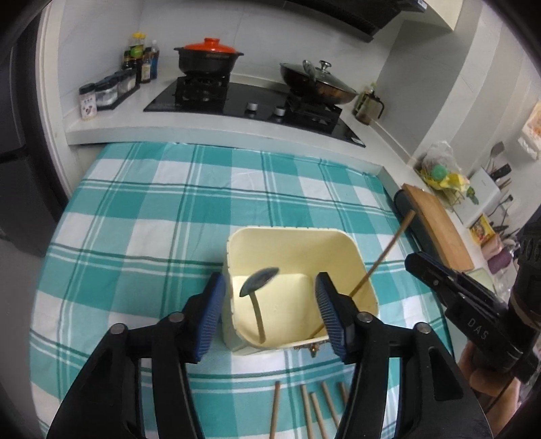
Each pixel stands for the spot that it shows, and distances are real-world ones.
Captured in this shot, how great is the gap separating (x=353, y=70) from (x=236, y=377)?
123.8 centimetres

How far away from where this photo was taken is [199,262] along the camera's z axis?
30.4 centimetres

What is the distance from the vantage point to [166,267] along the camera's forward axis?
0.923 ft

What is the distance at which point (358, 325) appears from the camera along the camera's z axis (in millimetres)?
74

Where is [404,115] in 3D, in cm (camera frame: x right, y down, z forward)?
(60.7, -48.7, 69.9)

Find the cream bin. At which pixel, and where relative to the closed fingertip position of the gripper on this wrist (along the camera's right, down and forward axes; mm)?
(294, 236), offset (30, -20, 112)

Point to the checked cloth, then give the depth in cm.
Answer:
[142, 216], 32.2 cm

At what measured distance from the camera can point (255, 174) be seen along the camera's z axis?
0.470m

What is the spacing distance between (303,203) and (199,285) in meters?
0.278

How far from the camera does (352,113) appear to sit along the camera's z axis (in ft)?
3.198

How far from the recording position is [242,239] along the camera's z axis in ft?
0.735

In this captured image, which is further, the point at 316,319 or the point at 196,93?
the point at 196,93

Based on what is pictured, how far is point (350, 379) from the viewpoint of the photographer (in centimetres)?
23.6

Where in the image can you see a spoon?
[258,287]

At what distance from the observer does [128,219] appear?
0.309 m

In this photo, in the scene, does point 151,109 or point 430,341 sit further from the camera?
point 151,109

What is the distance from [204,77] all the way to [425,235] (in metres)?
0.823

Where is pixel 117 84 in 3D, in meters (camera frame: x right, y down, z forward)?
(-0.487, -0.448, 0.425)

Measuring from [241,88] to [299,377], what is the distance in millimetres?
920

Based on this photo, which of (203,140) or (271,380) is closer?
(271,380)
